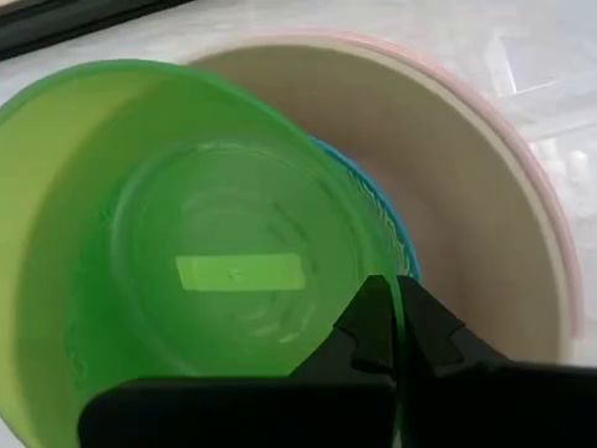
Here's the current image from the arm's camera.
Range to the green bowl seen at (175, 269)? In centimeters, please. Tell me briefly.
15cm, roughly.
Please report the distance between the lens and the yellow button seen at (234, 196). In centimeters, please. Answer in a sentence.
I don't see the yellow button anywhere in the frame.
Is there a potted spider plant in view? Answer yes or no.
No
